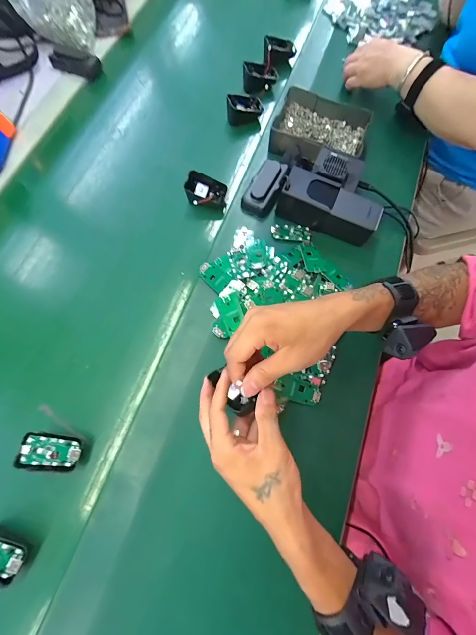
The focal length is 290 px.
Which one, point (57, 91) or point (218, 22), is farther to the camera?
point (218, 22)

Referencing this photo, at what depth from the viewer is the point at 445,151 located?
1.981ft

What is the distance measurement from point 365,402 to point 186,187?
43.1 cm

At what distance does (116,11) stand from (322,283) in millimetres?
944

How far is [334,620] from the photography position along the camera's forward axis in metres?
0.237

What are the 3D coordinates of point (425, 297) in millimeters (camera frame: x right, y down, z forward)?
(212, -22, 323)

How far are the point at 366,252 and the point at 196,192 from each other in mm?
303

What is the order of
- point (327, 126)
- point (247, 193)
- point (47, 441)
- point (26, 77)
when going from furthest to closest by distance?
point (26, 77), point (327, 126), point (247, 193), point (47, 441)

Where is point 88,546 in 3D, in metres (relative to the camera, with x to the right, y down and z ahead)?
(-0.191, 0.291, 0.367)

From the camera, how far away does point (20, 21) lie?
1.999 feet

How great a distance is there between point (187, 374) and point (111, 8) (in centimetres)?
100.3

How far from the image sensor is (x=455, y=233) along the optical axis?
30.42 inches

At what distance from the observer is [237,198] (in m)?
0.517

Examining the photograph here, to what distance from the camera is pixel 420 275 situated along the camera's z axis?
0.330 m

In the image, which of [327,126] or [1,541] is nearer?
[1,541]

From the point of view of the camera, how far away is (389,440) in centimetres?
36.8

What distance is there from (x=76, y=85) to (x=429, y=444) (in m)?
0.890

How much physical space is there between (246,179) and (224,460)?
0.455 m

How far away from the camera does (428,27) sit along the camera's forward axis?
647 mm

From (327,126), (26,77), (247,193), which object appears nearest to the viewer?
(247,193)

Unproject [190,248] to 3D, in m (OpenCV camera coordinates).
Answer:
(-0.107, -0.155, 0.645)

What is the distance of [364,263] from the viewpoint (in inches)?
18.62
